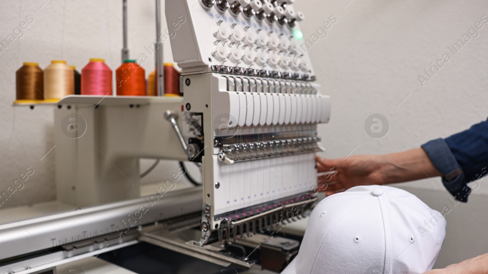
[request] Give me the longest visible dimension of the thread spool located at x=57, y=81.
1. 1.6in 2. 3.2in
[reply] 2. 3.2in
[request] How much is the width of the thread spool located at x=57, y=81?
1. 2.3in 2. 1.5in
[reply] 1. 2.3in
[request] Distance of the thread spool located at x=57, y=81 from the lens?
1. 23.0in 2. 40.0in
[reply] 2. 40.0in
